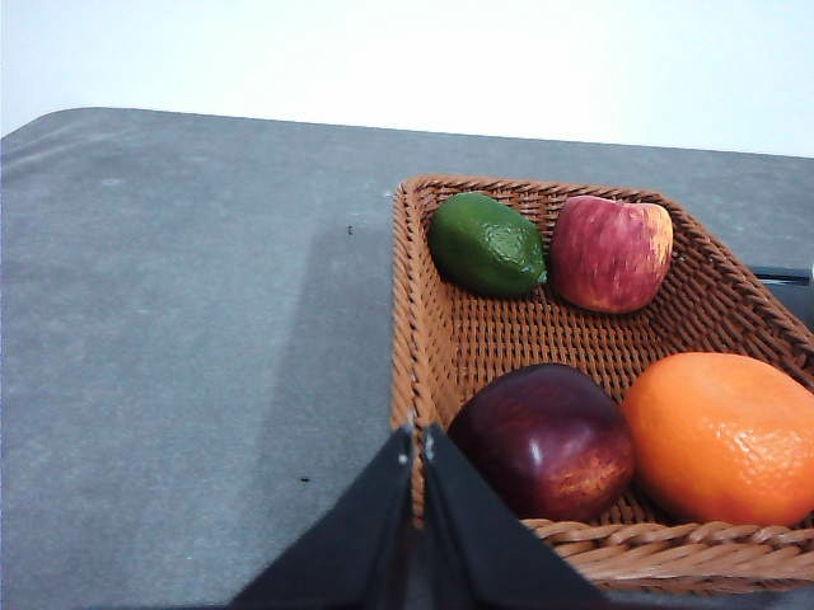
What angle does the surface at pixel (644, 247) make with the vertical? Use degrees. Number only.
29
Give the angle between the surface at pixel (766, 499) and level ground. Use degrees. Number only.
67
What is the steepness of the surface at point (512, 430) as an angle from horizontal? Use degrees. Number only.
35
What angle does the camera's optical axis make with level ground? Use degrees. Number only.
33
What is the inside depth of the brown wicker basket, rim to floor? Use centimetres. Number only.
5.6
